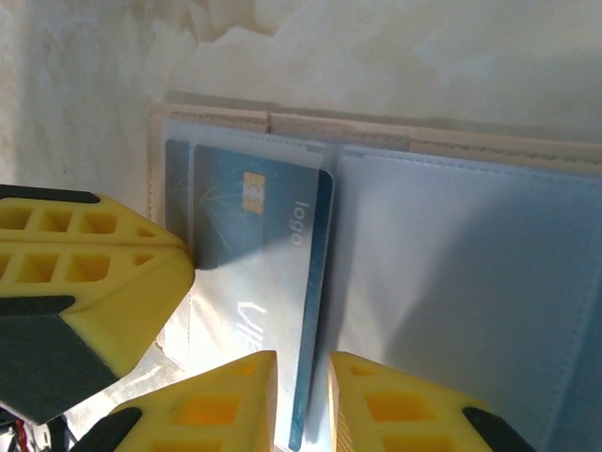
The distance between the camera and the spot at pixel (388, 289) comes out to 4 inches.
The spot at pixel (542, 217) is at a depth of 3 inches.
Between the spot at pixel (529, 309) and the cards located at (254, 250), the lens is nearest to the spot at pixel (529, 309).
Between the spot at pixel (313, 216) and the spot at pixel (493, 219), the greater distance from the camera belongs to the spot at pixel (313, 216).
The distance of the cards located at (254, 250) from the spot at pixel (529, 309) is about 3 inches.
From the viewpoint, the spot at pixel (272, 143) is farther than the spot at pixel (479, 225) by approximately 1 inch.
